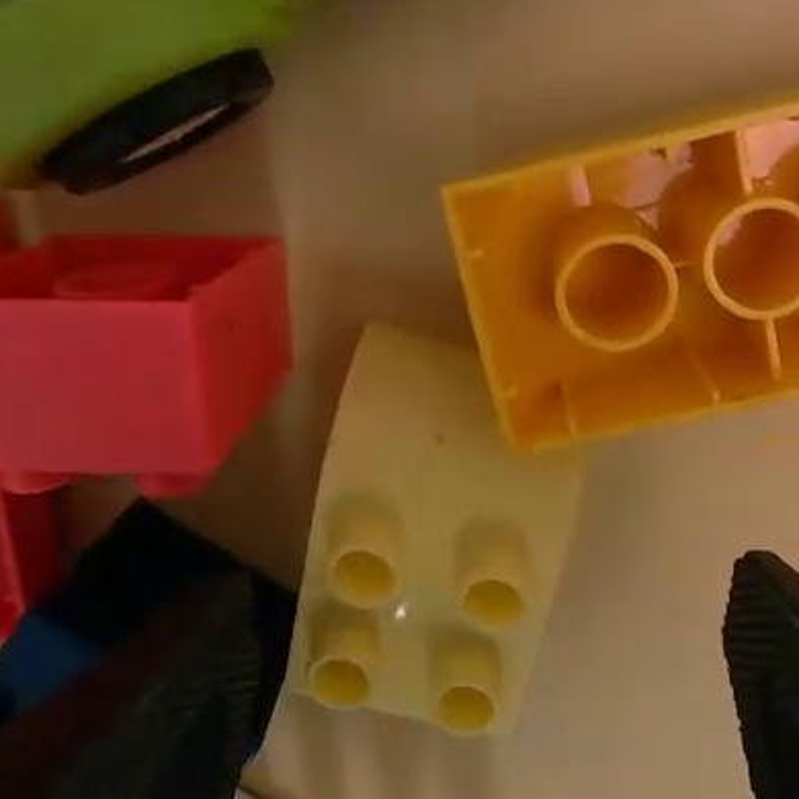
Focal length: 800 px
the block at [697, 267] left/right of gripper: right
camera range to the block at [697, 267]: 9 cm
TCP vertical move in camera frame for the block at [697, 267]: up
